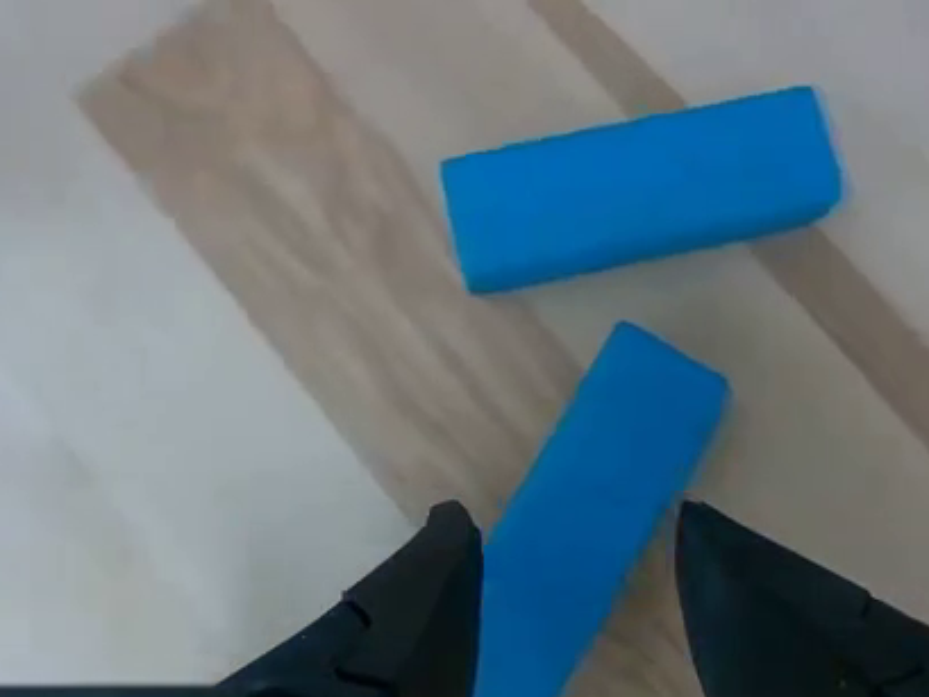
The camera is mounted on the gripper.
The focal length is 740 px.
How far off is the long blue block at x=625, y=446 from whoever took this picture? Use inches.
5.2 in

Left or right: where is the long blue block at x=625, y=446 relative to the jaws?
Right

